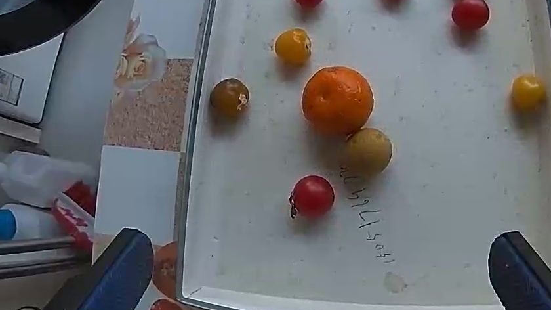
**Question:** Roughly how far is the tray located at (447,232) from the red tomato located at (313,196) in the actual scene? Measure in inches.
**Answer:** 3.2 inches

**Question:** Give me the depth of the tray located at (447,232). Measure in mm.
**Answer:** 219 millimeters

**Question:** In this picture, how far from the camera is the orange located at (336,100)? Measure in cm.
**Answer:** 21.1 centimeters

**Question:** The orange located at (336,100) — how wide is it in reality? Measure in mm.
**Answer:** 39 millimeters

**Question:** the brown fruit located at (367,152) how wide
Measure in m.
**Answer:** 0.025 meters

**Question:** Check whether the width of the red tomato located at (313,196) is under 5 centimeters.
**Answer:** Yes

